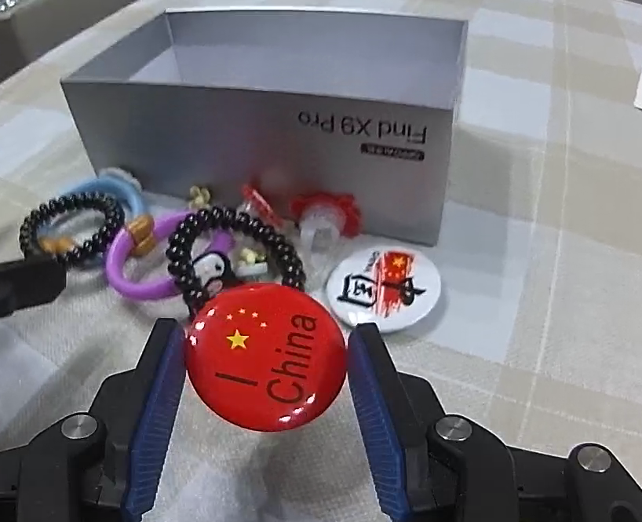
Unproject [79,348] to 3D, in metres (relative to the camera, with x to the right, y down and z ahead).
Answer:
(-0.092, 0.036, 0.169)

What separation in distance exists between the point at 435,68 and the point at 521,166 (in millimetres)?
68

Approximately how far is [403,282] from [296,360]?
0.240ft

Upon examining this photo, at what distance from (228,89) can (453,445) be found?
149 millimetres

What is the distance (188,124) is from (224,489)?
0.143 m

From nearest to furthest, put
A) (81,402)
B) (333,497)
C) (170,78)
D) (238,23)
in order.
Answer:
1. (333,497)
2. (81,402)
3. (238,23)
4. (170,78)

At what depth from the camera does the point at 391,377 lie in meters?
0.095

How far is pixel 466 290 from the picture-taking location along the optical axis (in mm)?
182

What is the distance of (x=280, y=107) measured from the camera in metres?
0.172

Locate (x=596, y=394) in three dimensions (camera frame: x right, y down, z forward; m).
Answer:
(0.097, 0.049, 0.146)

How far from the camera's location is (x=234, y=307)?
0.403 ft

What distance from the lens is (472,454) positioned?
7.3cm

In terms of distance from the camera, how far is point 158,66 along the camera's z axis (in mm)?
266

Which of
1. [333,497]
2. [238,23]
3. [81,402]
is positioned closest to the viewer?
[333,497]

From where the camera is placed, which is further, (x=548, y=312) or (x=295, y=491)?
(x=548, y=312)

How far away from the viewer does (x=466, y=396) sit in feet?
0.498

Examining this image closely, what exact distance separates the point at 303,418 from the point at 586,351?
114mm

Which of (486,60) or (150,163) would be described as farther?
(486,60)

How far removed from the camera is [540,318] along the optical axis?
170 mm

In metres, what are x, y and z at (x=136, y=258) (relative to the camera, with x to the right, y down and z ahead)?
(-0.081, 0.000, 0.202)

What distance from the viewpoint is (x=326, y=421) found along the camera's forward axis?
5.88 inches

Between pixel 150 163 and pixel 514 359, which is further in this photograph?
pixel 150 163

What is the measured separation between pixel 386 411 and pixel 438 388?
0.251 feet
